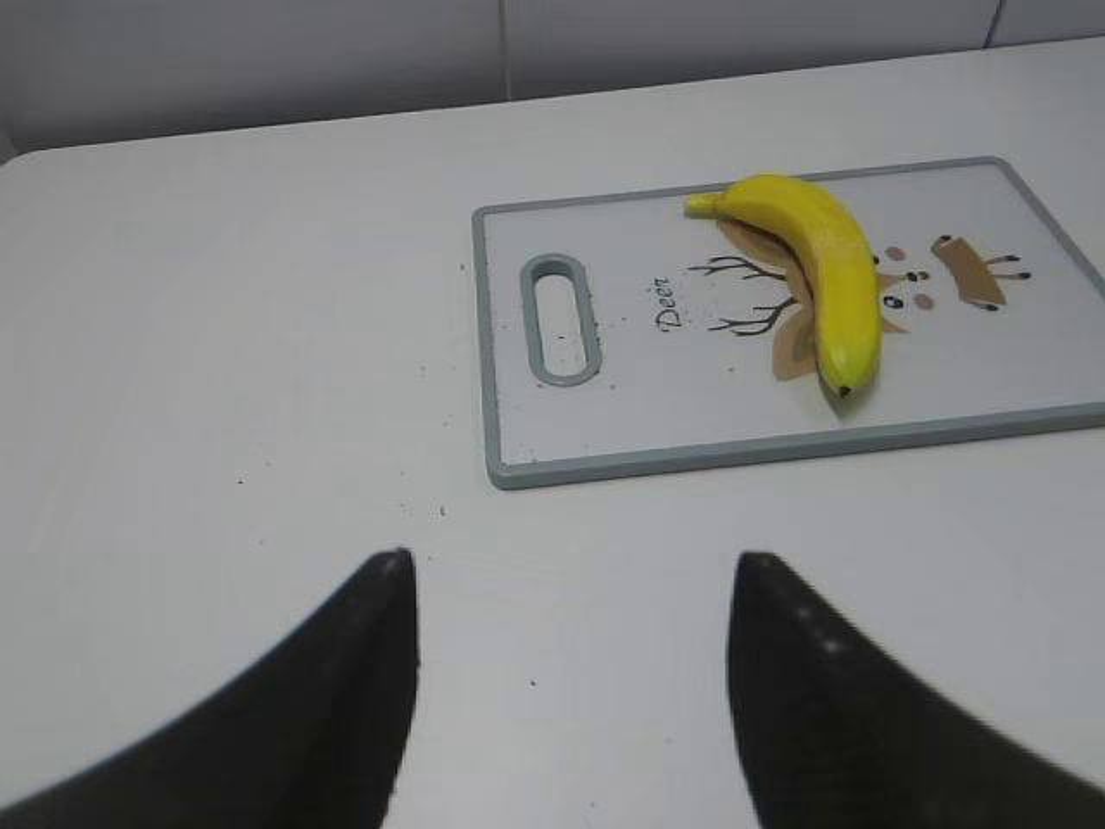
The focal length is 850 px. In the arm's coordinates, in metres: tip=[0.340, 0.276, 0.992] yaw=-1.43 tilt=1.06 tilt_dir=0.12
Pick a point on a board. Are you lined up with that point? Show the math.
Board: pixel (691, 453)
Spot straight below the gripper: below the image
Error right in the image ≈ 0.070 m
Error up in the image ≈ 0.197 m
Image right, in the arm's axes = (cos(yaw), sin(yaw)) = (cos(-1.43), sin(-1.43)) = (0.140, -0.990)
Image up, in the arm's axes = (-sin(yaw), cos(yaw)) = (0.990, 0.140)
Move = error right × image right + error up × image up = 0.070 × (0.140, -0.990) + 0.197 × (0.990, 0.140) = (0.205, -0.042) m
Target = tip + move = (0.340, 0.276) + (0.205, -0.042) = (0.545, 0.234) m
Distance to move = √(0.205² + (-0.042)²) = 0.209 m
Lined up (within 0.02 m)? 0.209 ≥ 0.02, so no
